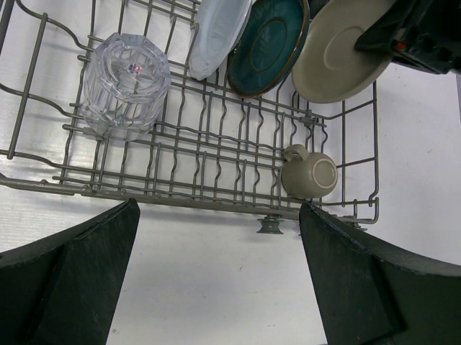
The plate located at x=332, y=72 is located 0.27 m from the end effector's fingertips.
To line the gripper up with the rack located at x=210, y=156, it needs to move 0.02 m to the left.
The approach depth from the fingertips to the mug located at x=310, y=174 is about 0.15 m.
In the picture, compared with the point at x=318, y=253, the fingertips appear higher.
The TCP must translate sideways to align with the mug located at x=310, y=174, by 0.11 m to the right.
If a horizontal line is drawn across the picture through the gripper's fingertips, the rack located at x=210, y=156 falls above it.
